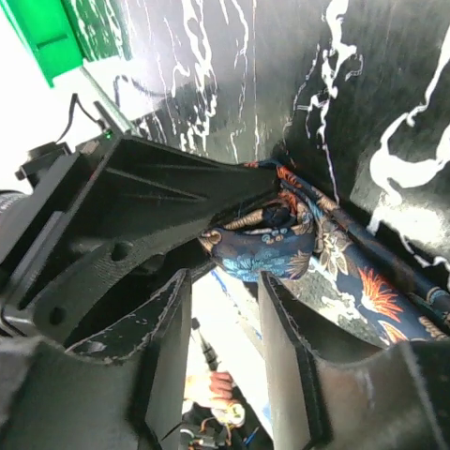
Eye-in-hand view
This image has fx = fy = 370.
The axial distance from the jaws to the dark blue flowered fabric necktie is 2.3 centimetres.
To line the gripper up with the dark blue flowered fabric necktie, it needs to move 3.4 centimetres right.
